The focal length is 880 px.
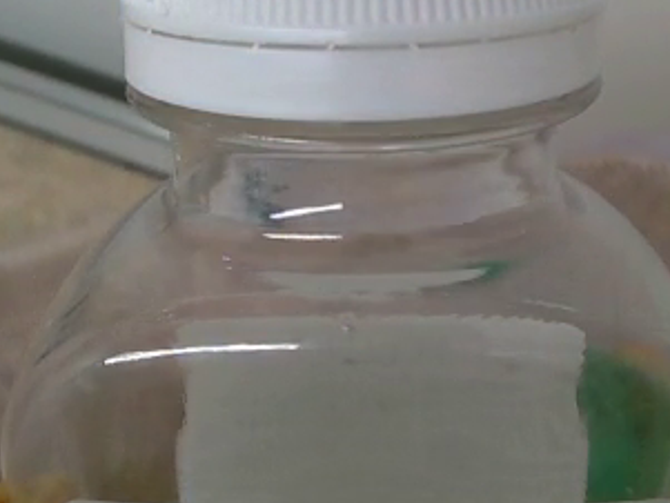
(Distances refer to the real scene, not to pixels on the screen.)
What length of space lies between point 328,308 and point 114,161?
0.519m

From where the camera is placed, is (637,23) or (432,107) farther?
(637,23)

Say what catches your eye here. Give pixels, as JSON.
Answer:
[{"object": "clear plastic bottle", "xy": [363, 341]}]

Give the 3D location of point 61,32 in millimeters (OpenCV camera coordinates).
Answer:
(-203, -163, 650)

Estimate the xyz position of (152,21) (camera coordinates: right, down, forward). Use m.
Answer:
(-0.014, -0.018, 0.067)

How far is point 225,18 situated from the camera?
64 millimetres

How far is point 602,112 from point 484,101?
460 mm

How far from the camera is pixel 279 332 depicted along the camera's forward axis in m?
0.068

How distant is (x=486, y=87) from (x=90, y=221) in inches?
19.80

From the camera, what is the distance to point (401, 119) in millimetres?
64

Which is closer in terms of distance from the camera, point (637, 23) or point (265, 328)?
point (265, 328)

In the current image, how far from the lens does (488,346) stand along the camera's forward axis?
67mm

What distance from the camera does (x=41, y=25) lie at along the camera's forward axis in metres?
0.652

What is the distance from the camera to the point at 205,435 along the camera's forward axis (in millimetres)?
68

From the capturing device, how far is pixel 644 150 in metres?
0.200

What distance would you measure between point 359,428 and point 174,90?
2.9cm

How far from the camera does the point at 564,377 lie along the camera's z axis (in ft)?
0.219

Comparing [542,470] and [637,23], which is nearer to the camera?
[542,470]
